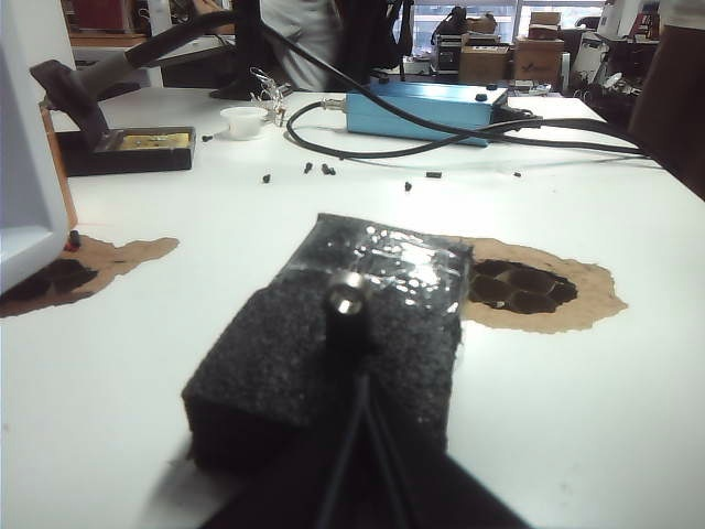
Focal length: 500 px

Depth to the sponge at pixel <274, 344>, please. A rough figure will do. around 14 centimetres
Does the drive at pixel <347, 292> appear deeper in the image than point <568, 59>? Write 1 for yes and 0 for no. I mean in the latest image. 0
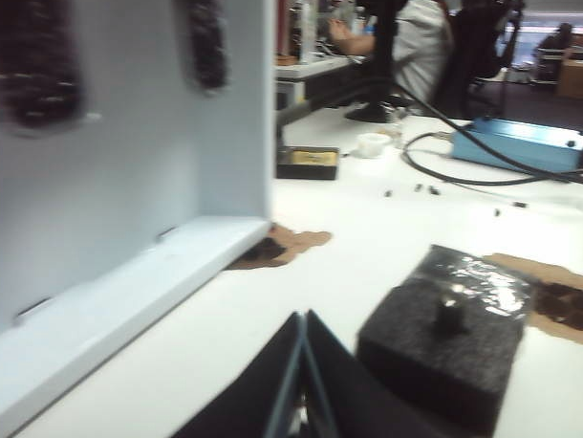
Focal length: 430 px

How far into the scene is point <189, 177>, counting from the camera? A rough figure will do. around 33 centimetres
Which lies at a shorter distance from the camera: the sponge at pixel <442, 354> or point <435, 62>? the sponge at pixel <442, 354>
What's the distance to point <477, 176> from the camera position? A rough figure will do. around 49 centimetres
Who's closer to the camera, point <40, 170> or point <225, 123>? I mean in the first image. point <40, 170>
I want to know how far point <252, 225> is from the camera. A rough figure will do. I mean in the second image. around 34 centimetres
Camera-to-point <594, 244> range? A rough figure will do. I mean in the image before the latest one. around 28 centimetres
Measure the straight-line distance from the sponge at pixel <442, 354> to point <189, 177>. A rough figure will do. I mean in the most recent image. around 22 centimetres
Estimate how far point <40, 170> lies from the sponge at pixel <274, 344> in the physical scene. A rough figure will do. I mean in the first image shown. around 16 centimetres
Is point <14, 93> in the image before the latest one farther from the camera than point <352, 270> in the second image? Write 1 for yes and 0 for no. 0
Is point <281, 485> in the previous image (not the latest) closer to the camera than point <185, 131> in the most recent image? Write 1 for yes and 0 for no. 1
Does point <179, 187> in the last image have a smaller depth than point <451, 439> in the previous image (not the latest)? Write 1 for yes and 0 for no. 0
